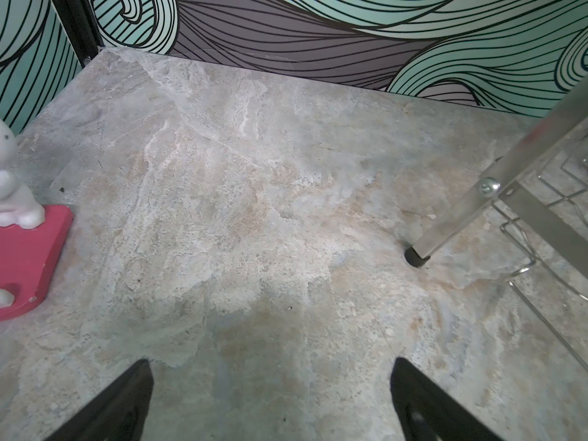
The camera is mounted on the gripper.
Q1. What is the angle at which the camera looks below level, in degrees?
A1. 52

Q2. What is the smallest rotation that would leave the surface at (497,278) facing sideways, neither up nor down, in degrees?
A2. 90

